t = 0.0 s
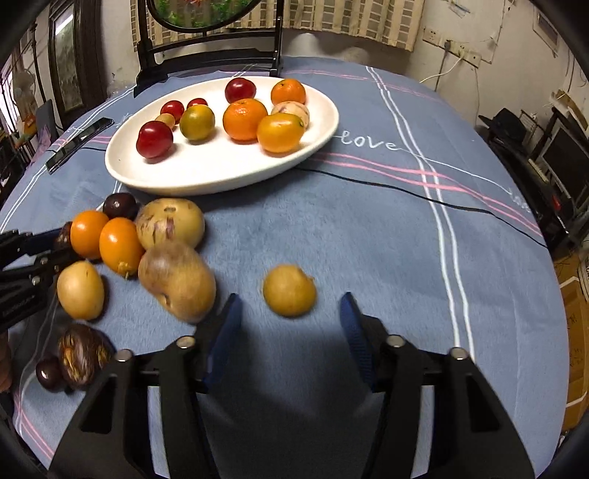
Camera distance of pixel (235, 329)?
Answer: approximately 10.7 cm
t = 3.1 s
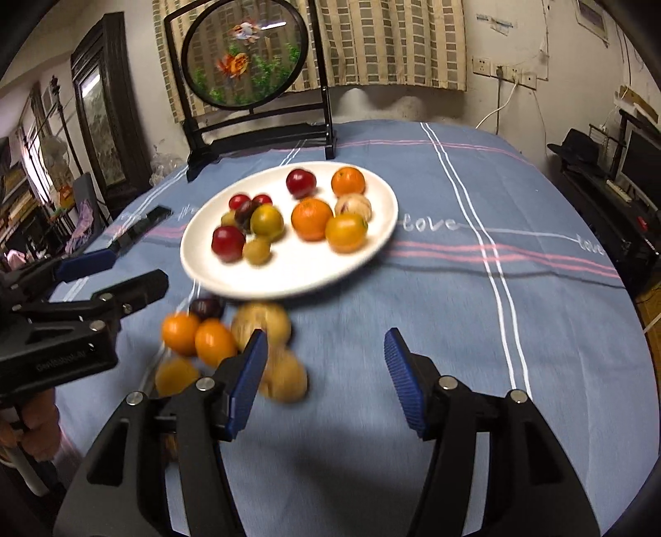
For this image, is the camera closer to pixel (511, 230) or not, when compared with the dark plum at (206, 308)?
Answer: no
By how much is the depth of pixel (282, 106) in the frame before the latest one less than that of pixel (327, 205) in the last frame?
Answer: 6.1 cm
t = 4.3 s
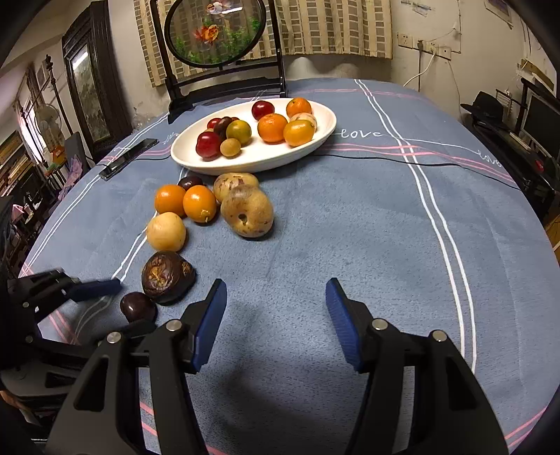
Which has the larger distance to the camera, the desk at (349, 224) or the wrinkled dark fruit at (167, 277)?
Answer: the desk
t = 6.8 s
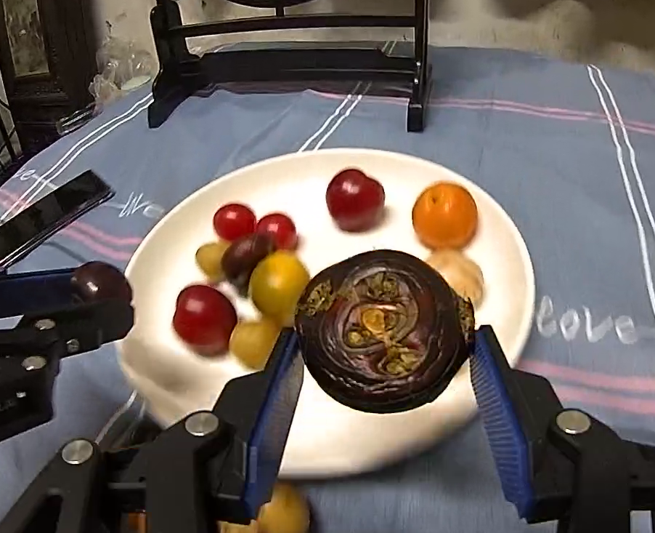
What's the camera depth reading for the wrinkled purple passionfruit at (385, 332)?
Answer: approximately 10.7 cm
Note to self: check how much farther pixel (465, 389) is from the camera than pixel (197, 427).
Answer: approximately 12.3 cm
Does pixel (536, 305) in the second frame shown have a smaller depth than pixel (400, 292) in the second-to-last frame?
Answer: no
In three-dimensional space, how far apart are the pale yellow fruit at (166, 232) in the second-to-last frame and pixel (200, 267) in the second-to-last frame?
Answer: approximately 4.3 cm
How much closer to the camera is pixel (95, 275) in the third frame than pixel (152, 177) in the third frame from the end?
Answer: 94.7 cm
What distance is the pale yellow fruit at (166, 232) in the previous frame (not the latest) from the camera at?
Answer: approximately 16.9 cm
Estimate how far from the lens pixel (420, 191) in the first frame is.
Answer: approximately 17.9 cm
